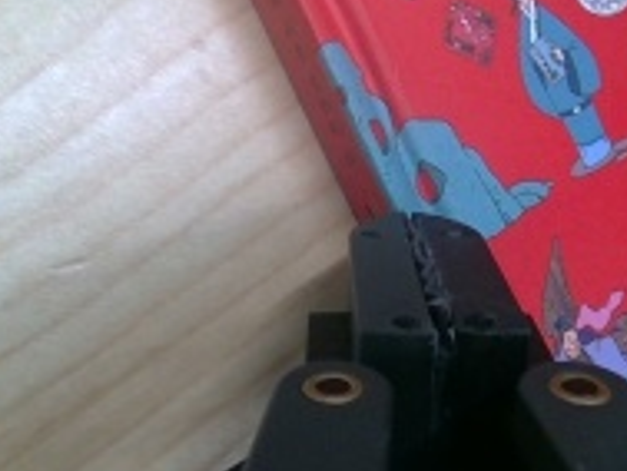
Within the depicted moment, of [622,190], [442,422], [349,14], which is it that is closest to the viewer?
[442,422]

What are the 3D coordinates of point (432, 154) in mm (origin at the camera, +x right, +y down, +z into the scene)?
(16, -11, 99)

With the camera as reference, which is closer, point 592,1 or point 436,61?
point 436,61

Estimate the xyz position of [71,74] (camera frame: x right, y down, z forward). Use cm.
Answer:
(-3.3, -2.2, 9.9)

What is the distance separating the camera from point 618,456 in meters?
0.060

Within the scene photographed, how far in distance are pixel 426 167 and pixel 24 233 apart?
0.053 metres

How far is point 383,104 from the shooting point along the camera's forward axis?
0.096m

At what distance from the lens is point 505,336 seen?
0.241 ft

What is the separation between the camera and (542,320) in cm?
10.1

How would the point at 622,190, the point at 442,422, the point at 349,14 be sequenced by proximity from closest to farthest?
1. the point at 442,422
2. the point at 349,14
3. the point at 622,190

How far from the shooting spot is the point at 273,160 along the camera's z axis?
0.363 feet

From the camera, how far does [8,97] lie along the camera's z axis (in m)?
0.095

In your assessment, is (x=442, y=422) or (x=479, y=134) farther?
(x=479, y=134)

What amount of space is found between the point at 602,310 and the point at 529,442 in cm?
4.8

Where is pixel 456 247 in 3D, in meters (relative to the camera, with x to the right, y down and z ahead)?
(0.018, 0.001, 0.089)

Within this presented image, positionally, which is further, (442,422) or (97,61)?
(97,61)

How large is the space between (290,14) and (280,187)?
0.085ft

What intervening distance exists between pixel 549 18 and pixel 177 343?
3.04 inches

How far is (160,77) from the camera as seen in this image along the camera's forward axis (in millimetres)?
105

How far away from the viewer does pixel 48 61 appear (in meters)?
0.098

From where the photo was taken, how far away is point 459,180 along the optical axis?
10.0cm
